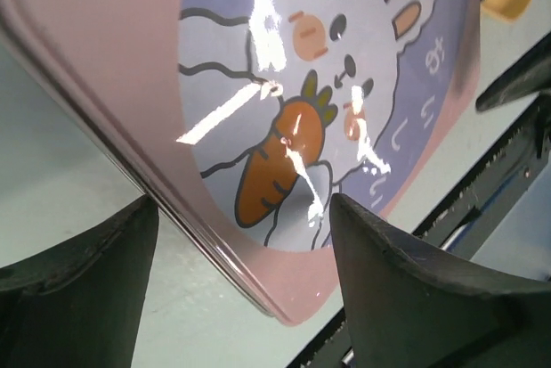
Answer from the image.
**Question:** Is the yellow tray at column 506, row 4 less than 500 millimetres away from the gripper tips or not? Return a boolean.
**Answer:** True

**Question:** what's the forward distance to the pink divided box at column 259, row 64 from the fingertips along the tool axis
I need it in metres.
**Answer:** Around 0.017 metres to go.

